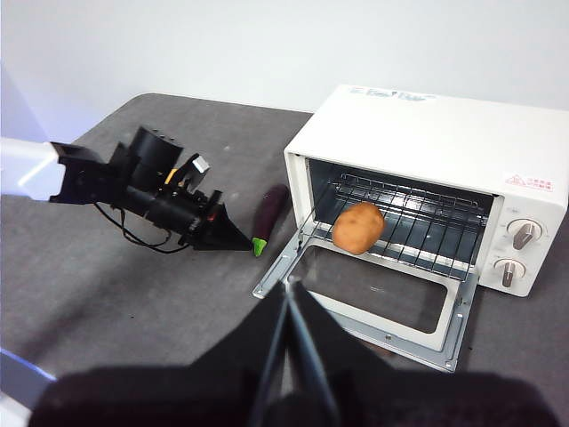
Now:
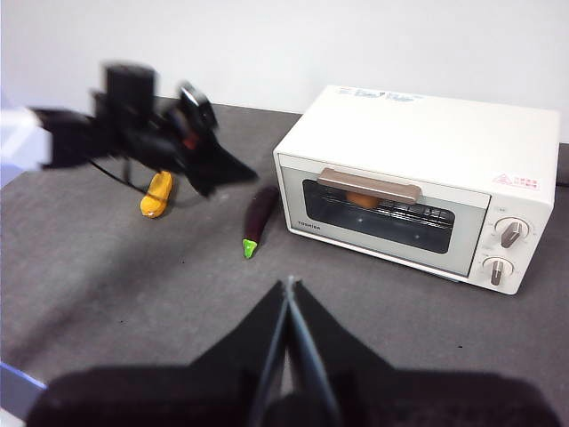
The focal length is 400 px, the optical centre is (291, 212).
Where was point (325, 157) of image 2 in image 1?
[335, 157]
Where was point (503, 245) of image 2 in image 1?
[515, 246]
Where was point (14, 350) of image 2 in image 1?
[28, 344]
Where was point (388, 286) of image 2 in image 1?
[398, 286]
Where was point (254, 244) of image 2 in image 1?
[264, 242]
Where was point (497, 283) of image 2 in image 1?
[508, 285]
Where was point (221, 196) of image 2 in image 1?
[232, 194]
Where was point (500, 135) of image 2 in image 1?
[513, 135]
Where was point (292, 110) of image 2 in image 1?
[304, 109]
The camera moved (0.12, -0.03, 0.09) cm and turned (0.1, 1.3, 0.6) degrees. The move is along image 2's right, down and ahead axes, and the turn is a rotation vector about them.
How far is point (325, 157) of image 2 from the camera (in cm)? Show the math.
Same point in image 1: (335, 157)
Lens distortion: small
With the camera's turn undone = (335, 157) rotated by (-0.1, -1.3, -0.6) degrees = (325, 157)
Disparity in x = 325 - 325 = 0 px, too small to triangulate
Depth by eye ≈ 55.8 cm
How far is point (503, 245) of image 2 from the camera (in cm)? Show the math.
Same point in image 1: (515, 246)
Lens distortion: small
With the camera's turn undone = (515, 246) rotated by (-0.1, -1.3, -0.6) degrees = (504, 244)
Disparity in x = 504 - 503 = 1 px, too small to triangulate
Depth by eye ≈ 50.7 cm
